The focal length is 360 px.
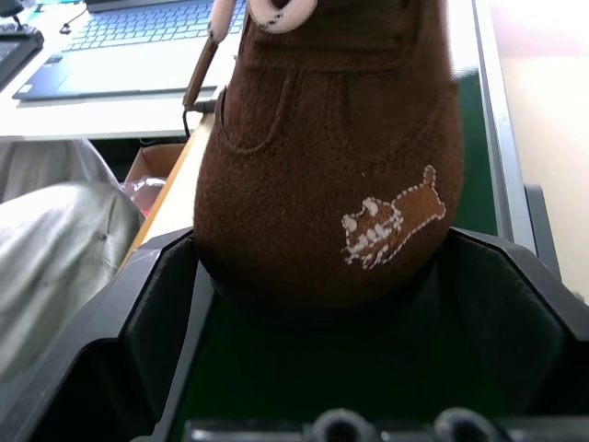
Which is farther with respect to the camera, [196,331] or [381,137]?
[196,331]

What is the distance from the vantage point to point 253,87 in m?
0.072

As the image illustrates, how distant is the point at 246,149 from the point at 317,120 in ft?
0.051

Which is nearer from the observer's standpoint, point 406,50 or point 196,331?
point 406,50

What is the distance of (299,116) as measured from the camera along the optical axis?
0.231 feet

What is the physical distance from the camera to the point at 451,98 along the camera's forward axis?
73 millimetres

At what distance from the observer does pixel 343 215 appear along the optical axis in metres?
0.074

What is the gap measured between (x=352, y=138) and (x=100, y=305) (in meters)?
0.055

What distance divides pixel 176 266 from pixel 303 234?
0.100ft

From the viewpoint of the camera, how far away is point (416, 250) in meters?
0.080

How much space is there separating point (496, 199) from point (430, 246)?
0.052 meters

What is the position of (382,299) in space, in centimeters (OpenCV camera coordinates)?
(2.1, 1.9, 8.8)

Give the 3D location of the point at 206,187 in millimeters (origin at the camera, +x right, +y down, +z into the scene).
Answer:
(-20, -8, 83)

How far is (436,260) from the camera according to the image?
9.6 cm

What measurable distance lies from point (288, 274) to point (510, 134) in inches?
4.16

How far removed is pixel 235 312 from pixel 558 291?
0.246ft

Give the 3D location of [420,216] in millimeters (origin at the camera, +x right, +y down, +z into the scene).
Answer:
(26, -1, 76)

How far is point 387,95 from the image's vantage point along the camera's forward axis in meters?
0.070

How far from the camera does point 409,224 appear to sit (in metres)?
0.076

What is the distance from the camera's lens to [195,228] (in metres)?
0.089

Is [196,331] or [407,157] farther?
[196,331]
